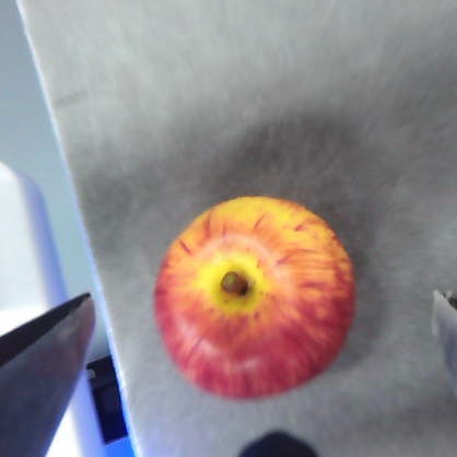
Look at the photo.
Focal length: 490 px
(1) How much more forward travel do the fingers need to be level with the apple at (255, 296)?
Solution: 18 mm
